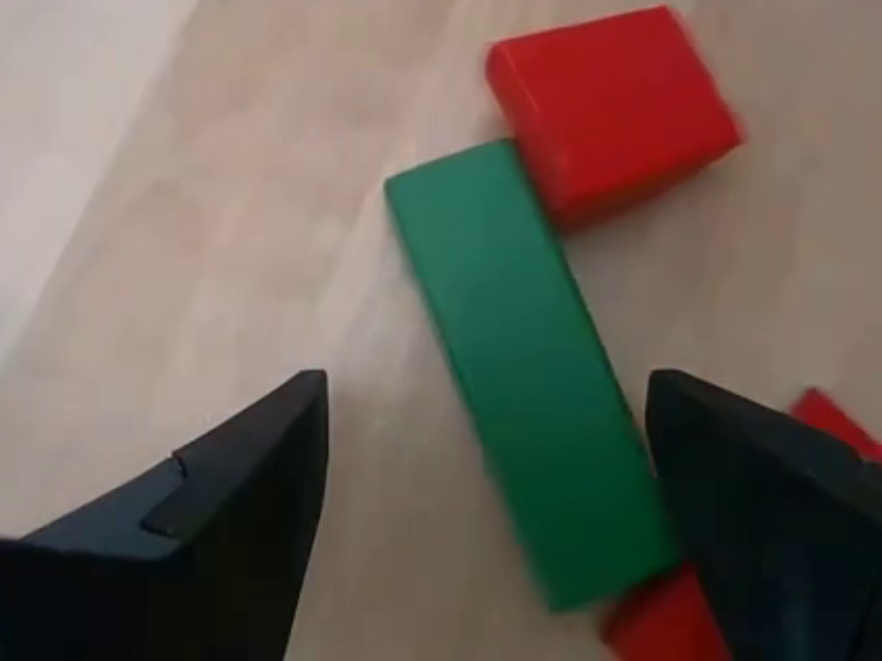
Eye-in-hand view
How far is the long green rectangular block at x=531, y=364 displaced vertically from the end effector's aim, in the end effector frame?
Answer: up 0.8 centimetres
